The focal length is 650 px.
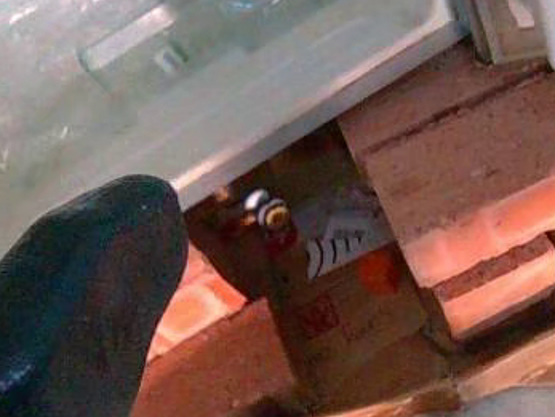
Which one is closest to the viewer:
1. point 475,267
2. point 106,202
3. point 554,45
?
point 106,202

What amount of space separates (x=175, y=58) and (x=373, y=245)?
0.277 meters

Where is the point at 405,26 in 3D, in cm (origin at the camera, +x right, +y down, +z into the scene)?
(9.6, -13.7, 47.5)

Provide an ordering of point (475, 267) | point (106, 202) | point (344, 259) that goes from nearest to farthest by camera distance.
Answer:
1. point (106, 202)
2. point (475, 267)
3. point (344, 259)

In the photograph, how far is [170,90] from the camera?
54.8cm

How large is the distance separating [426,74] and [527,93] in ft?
0.282

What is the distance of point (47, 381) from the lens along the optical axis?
0.213ft

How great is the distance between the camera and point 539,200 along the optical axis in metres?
0.429

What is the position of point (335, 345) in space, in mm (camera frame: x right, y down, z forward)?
(55, 132, 626)

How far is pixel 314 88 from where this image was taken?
0.480 meters

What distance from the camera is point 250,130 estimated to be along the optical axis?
485 mm

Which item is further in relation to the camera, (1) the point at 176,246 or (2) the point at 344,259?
(2) the point at 344,259

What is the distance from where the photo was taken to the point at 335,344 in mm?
627

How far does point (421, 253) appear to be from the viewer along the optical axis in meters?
0.443

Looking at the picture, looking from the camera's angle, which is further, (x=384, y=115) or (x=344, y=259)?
(x=344, y=259)

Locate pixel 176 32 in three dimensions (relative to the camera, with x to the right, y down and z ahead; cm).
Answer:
(-7.9, -13.9, 51.7)

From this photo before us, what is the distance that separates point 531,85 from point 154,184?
42.5 centimetres

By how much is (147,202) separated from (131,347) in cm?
2.0

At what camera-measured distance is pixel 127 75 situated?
1.736 feet

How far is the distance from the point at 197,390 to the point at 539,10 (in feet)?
1.433

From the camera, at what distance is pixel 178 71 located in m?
0.541

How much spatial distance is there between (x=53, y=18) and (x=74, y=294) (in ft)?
1.529
